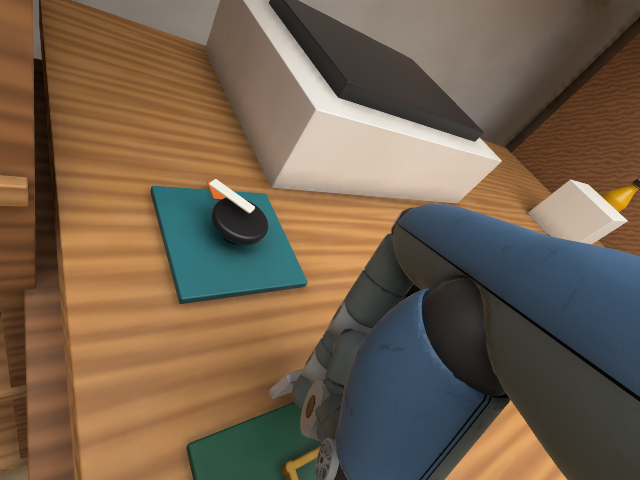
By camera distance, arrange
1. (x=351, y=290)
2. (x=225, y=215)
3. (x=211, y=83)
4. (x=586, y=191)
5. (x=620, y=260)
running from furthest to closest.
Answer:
(x=586, y=191)
(x=211, y=83)
(x=225, y=215)
(x=351, y=290)
(x=620, y=260)

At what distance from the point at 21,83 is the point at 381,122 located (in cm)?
39.6

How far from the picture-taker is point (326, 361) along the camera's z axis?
0.736ft

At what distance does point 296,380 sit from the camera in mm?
247

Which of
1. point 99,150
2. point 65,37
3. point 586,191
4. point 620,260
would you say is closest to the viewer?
point 620,260

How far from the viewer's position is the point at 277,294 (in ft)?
1.221

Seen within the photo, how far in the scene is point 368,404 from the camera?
4.66 inches

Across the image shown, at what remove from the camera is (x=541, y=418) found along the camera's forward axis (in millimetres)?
78

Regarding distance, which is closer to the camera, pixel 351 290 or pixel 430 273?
pixel 430 273

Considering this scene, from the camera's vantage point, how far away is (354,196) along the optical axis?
23.18 inches

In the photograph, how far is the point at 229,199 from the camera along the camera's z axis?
347 mm

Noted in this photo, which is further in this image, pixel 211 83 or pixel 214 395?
pixel 211 83

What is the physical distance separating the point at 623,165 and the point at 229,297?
1571mm

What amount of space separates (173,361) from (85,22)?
533 millimetres

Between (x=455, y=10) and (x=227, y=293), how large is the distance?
1308 millimetres

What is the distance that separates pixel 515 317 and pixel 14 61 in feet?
0.895

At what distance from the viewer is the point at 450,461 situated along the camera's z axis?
113mm

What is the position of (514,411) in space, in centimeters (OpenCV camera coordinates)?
(24.7, 21.8, 44.5)

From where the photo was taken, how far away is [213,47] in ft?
2.037

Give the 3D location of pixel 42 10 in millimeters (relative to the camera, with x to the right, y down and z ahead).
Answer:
(-382, -316, 482)

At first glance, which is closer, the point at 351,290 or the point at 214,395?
the point at 351,290

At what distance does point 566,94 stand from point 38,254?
2.357 meters

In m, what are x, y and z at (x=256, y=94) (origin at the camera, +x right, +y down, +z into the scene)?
(-0.093, -0.212, 0.510)
